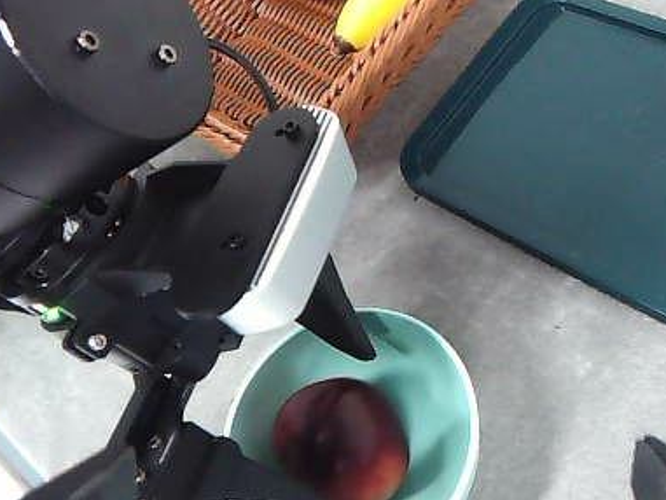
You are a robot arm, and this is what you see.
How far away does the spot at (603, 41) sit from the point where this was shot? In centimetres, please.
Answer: It's 46.2 centimetres away.
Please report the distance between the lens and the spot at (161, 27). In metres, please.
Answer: I'd say 0.207 metres.
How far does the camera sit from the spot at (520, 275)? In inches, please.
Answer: Roughly 16.2 inches from the viewpoint.
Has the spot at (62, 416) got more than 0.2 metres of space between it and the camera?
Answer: Yes
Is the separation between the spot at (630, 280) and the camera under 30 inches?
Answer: Yes
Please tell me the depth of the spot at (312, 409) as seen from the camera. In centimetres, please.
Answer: Roughly 35.2 centimetres from the viewpoint.
